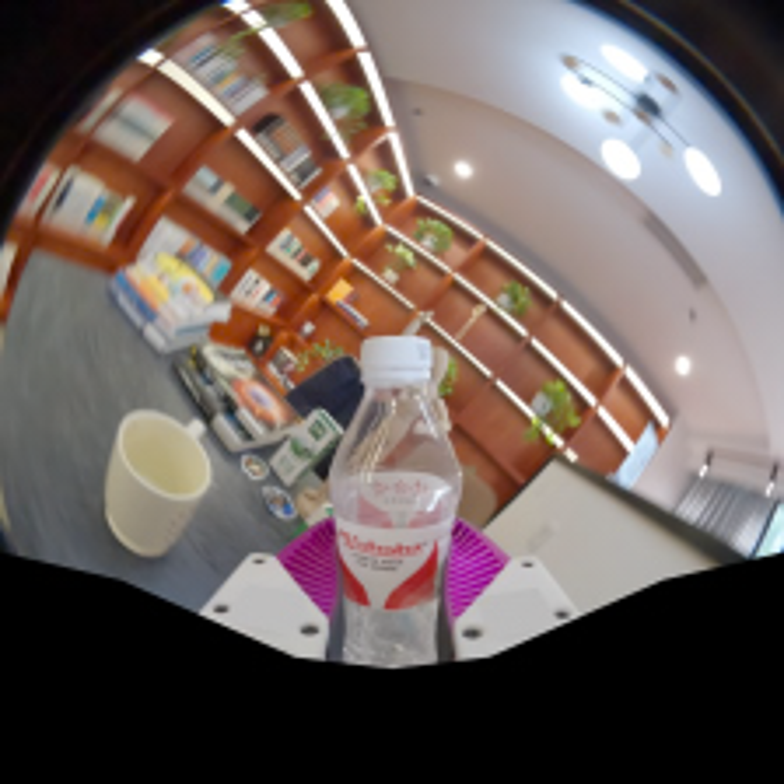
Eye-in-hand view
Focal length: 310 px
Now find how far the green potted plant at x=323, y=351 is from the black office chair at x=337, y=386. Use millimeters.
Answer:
1506mm
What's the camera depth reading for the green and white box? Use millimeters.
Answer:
454mm
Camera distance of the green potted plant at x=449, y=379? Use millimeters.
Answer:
2329mm
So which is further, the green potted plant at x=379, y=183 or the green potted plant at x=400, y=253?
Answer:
the green potted plant at x=400, y=253
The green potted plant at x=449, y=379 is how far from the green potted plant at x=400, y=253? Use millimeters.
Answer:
1125mm
